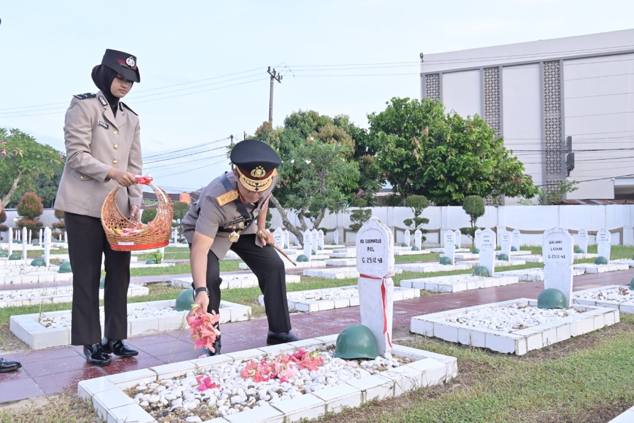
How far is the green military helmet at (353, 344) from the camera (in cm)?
359.6
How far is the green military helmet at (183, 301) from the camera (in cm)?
564.1
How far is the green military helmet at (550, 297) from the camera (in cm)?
573.0
